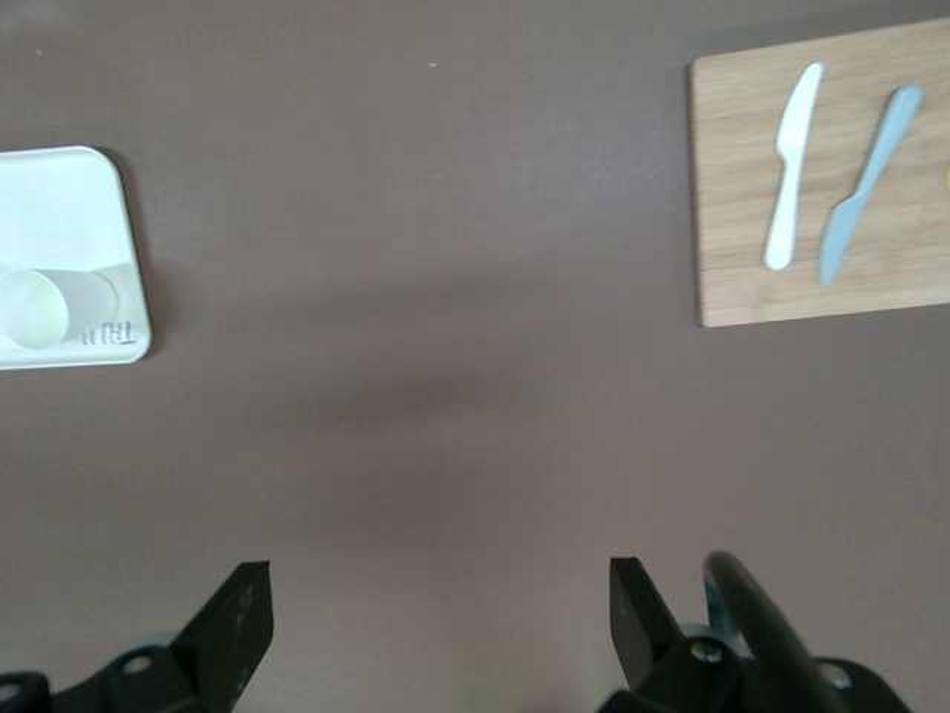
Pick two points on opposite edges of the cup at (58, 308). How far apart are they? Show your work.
True size ≈ 6.6 cm
Endpoints: (58, 271), (58, 342)
Size in pixels = 342 - 271 = 71 px
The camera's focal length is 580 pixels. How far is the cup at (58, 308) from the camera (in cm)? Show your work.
Distance = focal length * true size / size in pixels = 580 * 6.6 / 71 = 53.9 cm
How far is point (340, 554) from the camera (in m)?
0.651
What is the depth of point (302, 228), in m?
0.568
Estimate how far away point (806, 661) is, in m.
0.092
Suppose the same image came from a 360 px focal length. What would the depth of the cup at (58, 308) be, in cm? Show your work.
Distance = focal length * true size / size in pixels = 360 * 6.6 / 71 = 33.5 cm
